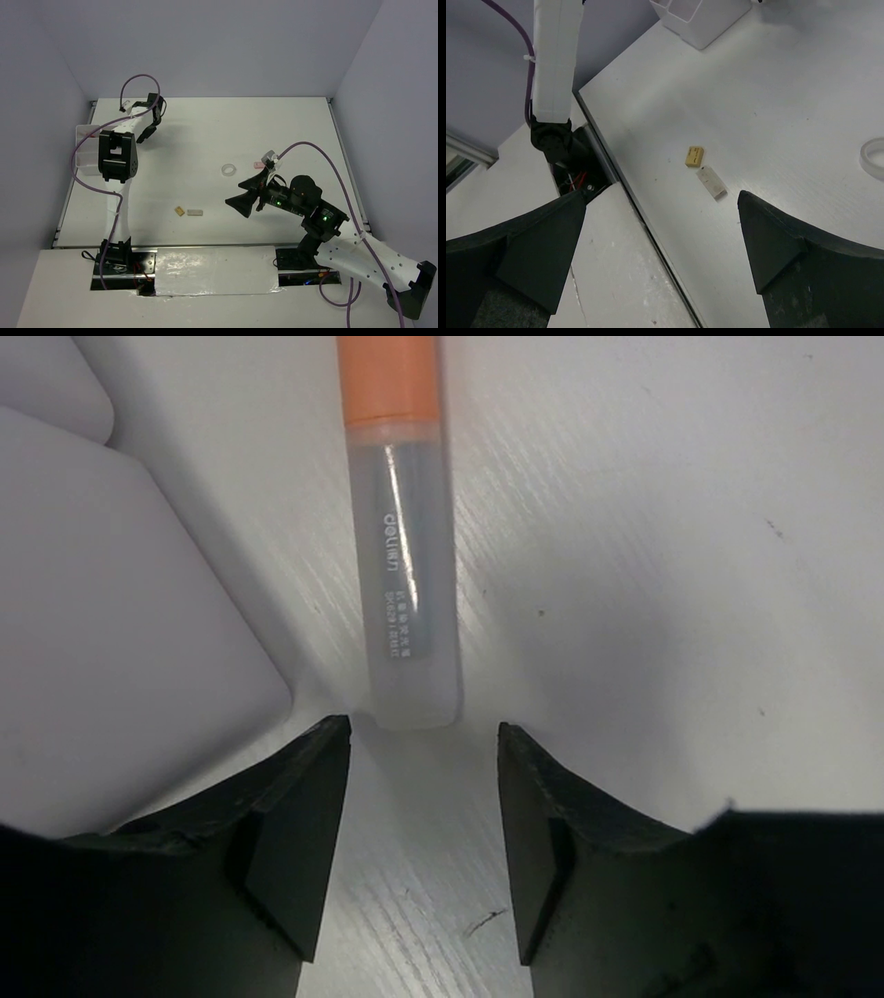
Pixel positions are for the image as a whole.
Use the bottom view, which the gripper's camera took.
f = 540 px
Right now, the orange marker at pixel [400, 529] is 5.4 centimeters from the gripper tips.
